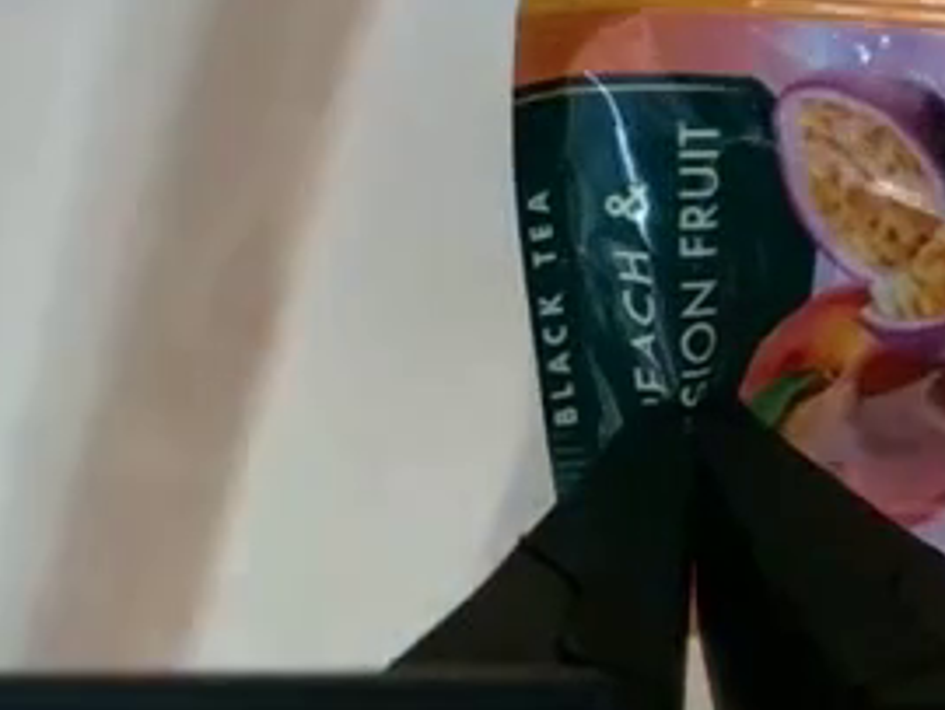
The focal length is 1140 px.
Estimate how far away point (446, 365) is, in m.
0.169
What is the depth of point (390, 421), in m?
0.174
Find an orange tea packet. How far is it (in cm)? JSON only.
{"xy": [869, 166], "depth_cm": 10.7}
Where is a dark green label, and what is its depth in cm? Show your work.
Pixel: (666, 246)
Edges: (531, 289), (812, 254)
Span in pixels = sqrt((812 - 531)^2 + (289 - 254)^2) = 283 px
Physical span: about 2.7 cm
Distance = focal length * physical span / span in pixels = 1140 * 2.7 / 283 = 10.9 cm
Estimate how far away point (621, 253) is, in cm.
10.5
